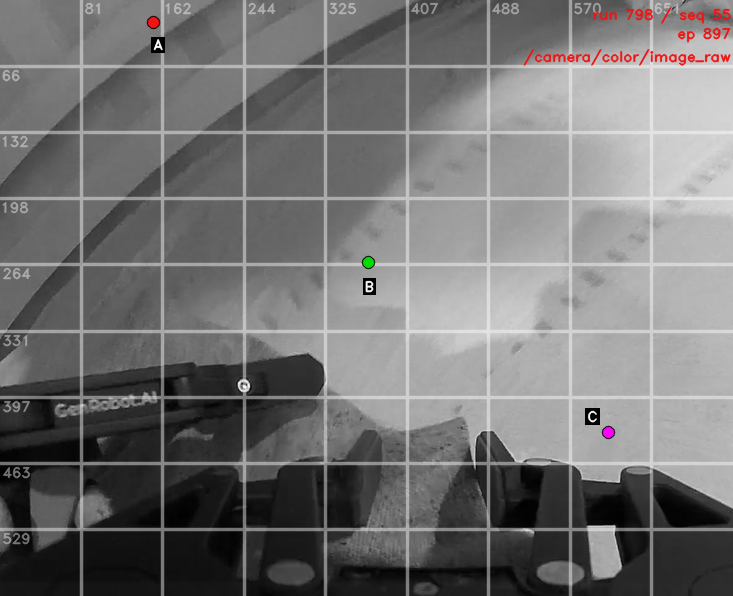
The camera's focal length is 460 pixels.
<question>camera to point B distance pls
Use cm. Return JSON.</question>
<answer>{"answer_cm": 28.7}</answer>
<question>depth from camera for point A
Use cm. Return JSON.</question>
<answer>{"answer_cm": 46.9}</answer>
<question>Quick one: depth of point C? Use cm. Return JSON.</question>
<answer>{"answer_cm": 14.9}</answer>
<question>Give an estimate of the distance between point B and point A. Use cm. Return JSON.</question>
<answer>{"answer_cm": 47.7}</answer>
